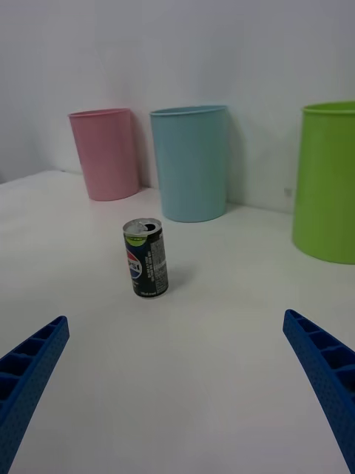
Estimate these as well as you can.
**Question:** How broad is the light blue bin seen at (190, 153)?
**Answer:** 14.4 cm

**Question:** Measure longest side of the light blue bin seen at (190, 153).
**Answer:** 26.3 cm

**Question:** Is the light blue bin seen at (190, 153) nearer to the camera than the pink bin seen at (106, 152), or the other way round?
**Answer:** The light blue bin

